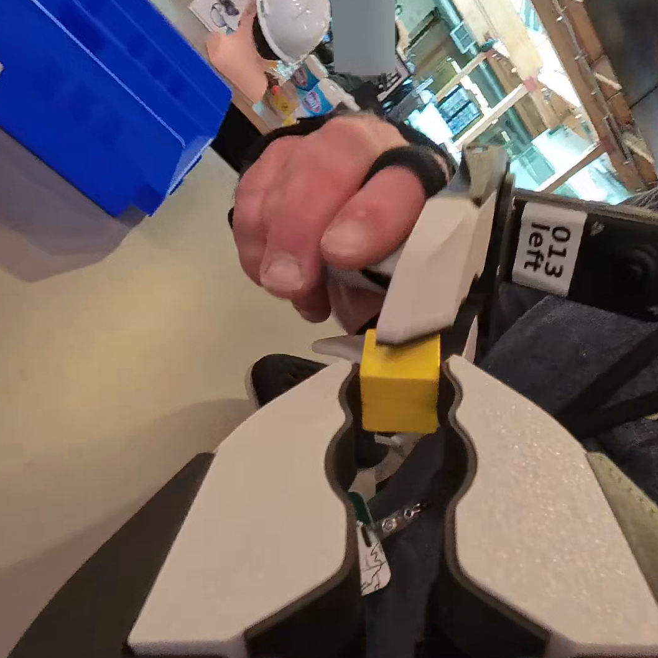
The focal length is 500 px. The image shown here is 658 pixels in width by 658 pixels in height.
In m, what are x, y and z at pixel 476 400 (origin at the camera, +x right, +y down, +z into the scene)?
(0.032, 0.016, 0.103)

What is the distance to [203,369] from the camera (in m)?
0.45

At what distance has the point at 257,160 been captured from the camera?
21.2cm

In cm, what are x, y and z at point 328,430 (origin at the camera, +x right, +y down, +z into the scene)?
(0.0, 2.1, 9.8)

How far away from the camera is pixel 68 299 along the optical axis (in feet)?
1.31

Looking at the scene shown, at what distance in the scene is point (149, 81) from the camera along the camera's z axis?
2.039 ft

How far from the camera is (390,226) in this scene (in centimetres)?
15.8

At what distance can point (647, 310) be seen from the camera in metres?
0.21

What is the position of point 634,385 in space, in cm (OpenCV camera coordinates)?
(17.4, 3.2, 26.2)

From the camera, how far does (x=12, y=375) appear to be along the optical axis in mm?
327

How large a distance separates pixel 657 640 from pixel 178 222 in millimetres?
581

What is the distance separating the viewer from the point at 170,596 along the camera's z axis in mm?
66

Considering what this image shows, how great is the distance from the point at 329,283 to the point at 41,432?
0.676 feet

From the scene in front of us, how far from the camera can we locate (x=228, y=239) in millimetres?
639
